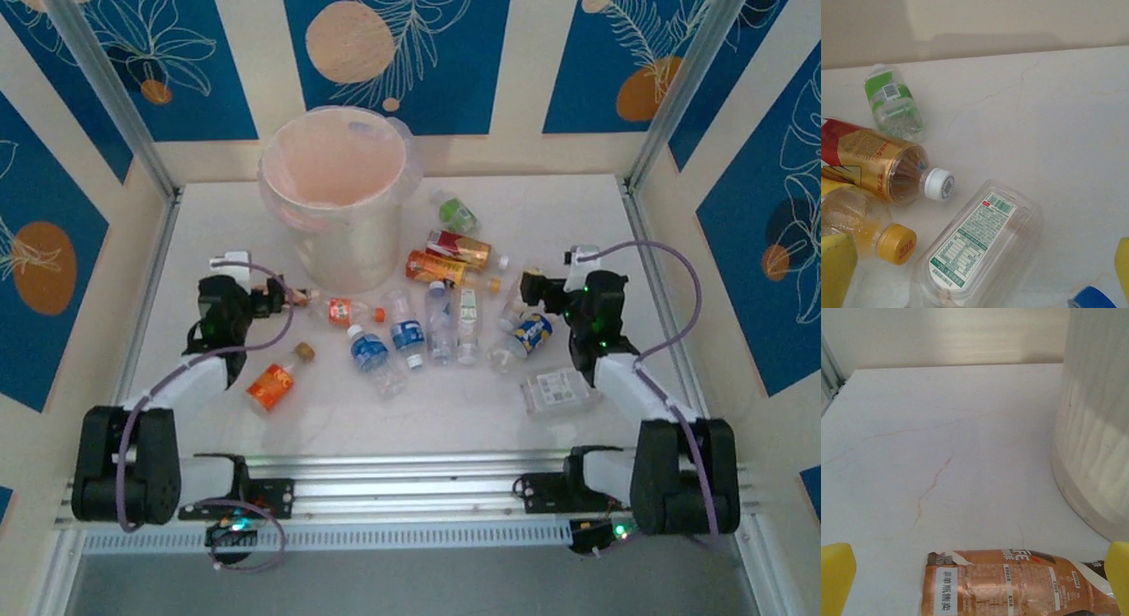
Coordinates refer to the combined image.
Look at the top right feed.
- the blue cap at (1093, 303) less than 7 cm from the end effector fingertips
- no
